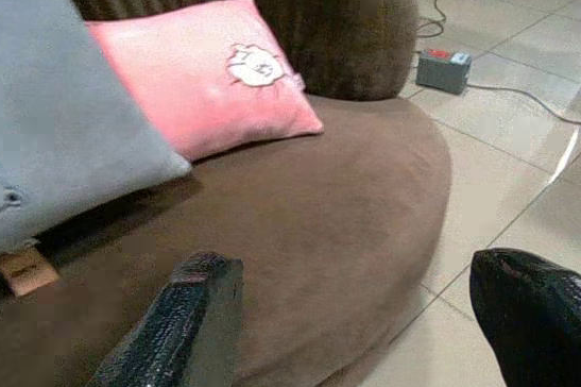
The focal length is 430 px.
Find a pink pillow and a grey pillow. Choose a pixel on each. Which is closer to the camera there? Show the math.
Pink pillow: at (206, 70), depth ≈ 56.1 cm
Grey pillow: at (72, 145), depth ≈ 39.9 cm
Comparison: 39.9 < 56.1
Closer: grey pillow
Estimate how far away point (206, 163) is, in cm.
59.1
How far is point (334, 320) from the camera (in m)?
0.50
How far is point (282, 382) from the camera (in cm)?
51.7
